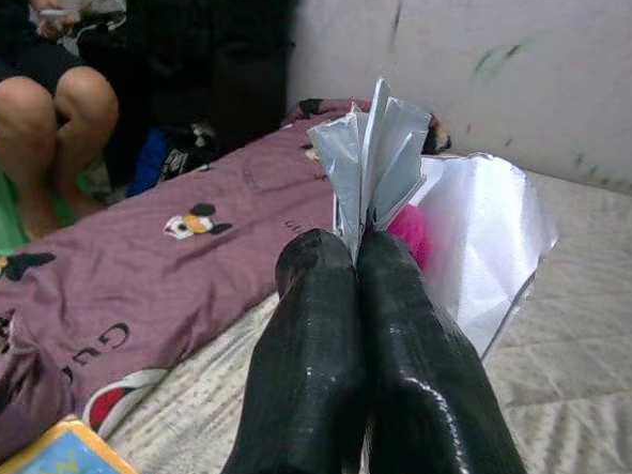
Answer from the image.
(1) What depth would a depth sensor at the camera report for point column 45, row 353, in millimetres? Roughly is fine. Digits only.
Solution: 515
(2) How far away from the viewer does point column 622, row 213 sit, in millimetres? Roughly is fine. Digits only.
Solution: 991
(3) Give the depth of point column 43, row 82 relative to the camera. Measure in millimetres. Roughly is fine. Digits only.
Solution: 1022
